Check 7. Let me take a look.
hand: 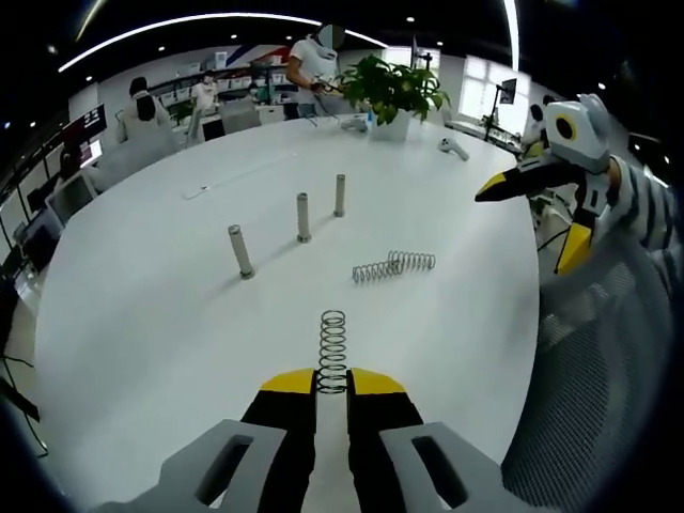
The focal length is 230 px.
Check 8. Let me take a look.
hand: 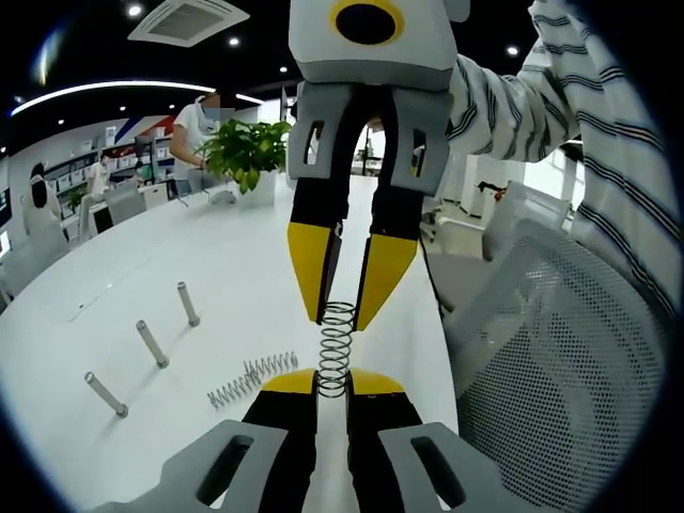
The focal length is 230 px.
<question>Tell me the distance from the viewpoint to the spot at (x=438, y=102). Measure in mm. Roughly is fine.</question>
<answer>84 mm</answer>
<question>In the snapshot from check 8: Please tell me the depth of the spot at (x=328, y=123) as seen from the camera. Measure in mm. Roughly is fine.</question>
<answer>96 mm</answer>
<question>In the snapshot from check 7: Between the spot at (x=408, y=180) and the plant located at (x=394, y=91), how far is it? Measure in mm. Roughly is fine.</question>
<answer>417 mm</answer>
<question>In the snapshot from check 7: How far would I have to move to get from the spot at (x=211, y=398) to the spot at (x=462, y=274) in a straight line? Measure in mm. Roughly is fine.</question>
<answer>281 mm</answer>
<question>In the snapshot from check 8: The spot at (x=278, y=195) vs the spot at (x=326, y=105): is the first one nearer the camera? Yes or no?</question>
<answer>no</answer>
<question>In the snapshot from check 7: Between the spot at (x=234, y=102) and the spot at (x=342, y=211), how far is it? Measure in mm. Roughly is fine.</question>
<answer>2515 mm</answer>
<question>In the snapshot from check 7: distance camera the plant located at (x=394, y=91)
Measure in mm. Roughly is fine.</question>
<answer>562 mm</answer>
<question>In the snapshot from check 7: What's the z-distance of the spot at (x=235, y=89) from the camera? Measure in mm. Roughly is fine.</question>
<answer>3753 mm</answer>
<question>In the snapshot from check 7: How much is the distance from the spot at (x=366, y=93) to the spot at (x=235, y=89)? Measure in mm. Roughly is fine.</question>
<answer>5433 mm</answer>
